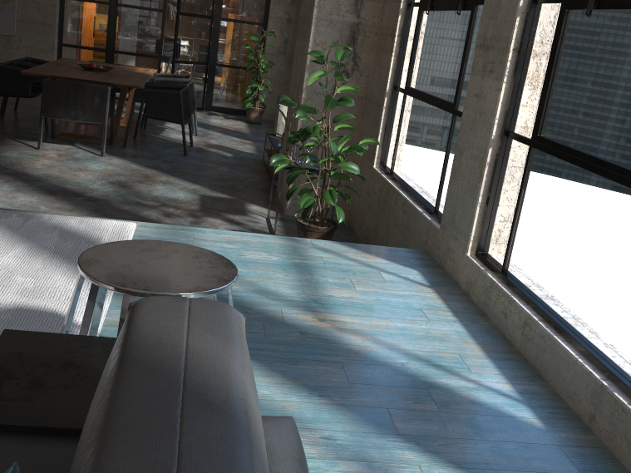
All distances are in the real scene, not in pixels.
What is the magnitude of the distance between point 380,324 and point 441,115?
191 centimetres

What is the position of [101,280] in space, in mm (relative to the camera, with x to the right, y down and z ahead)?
(-556, 114, 1891)

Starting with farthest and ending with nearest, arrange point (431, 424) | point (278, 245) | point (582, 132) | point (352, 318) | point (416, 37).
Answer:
point (416, 37), point (278, 245), point (352, 318), point (582, 132), point (431, 424)

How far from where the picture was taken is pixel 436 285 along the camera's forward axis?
12.5 ft

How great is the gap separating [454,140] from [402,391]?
213 cm

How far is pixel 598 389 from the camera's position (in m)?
2.53

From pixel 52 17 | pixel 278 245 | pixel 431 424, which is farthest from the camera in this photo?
pixel 52 17

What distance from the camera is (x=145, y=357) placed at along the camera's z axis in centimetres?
107

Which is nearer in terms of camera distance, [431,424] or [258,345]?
[431,424]

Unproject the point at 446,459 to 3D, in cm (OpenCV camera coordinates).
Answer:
(39, 66, 223)

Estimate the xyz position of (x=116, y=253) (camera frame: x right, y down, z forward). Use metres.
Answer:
(-0.57, 0.05, 2.11)

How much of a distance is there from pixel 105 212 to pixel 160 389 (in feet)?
16.6

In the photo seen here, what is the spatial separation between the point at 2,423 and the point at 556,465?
165cm

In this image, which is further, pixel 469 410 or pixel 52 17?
pixel 52 17

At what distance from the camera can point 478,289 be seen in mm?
3607

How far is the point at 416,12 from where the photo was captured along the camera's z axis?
541 cm

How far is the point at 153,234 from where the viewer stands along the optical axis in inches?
155

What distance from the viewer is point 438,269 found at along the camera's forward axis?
407 cm

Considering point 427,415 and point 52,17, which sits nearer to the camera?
point 427,415

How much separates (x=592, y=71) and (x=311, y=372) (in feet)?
5.22

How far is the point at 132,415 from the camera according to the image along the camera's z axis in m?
0.92

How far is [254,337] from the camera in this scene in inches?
113

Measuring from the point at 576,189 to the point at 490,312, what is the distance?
77 centimetres
